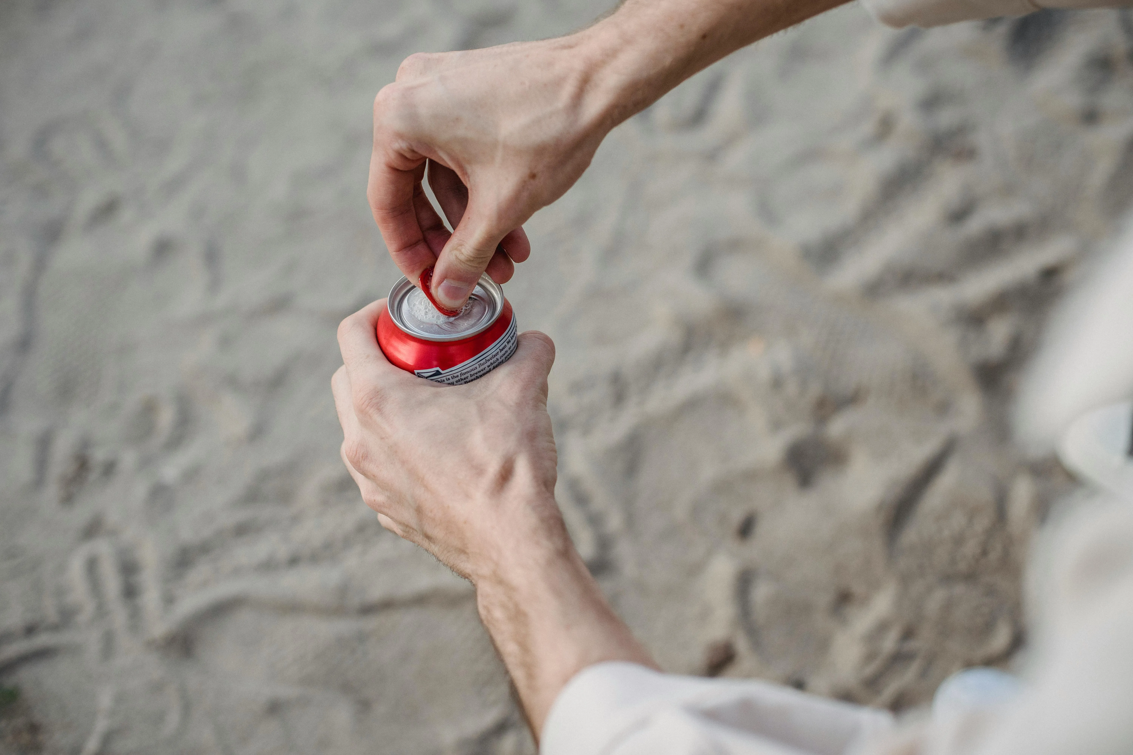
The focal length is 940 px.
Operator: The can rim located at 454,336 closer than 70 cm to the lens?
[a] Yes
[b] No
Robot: [a]
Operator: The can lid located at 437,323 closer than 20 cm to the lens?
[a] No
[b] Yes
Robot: [a]
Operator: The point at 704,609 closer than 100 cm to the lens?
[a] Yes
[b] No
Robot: [a]
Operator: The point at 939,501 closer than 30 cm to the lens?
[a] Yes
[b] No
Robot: [b]
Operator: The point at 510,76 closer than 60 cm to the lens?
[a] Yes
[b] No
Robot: [a]
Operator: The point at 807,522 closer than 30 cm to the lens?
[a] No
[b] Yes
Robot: [a]
